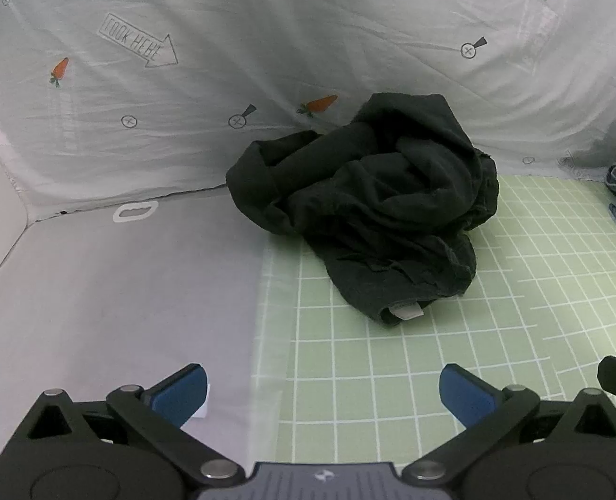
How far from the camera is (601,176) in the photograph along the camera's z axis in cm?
55.6

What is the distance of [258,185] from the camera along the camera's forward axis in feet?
1.468

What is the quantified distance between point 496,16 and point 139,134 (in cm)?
66.0

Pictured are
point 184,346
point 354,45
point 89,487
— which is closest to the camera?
point 89,487

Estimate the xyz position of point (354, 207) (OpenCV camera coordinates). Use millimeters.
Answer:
(55, -52, 416)

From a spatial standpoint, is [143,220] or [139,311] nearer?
[139,311]

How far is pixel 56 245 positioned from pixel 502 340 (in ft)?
2.361

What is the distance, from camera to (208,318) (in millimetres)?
387

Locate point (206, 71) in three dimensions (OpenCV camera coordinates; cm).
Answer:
(-16.9, -29.0, 49.7)

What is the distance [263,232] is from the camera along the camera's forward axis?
0.491 meters

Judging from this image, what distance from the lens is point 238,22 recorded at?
446mm

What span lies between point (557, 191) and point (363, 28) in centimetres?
45.1

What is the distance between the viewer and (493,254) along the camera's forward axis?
1.375 ft

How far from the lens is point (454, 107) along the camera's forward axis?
57.0 cm

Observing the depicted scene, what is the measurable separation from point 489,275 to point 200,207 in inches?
17.54

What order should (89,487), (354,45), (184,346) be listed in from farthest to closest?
(354,45) > (184,346) > (89,487)

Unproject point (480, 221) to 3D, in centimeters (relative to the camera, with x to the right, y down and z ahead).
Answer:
(23.2, -4.1, 42.9)

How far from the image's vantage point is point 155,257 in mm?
473

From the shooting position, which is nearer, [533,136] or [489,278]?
[489,278]

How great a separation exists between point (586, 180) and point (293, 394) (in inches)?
27.77

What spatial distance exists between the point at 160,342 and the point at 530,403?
0.378 metres

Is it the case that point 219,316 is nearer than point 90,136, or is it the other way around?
point 219,316

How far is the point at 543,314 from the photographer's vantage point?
1.115 ft
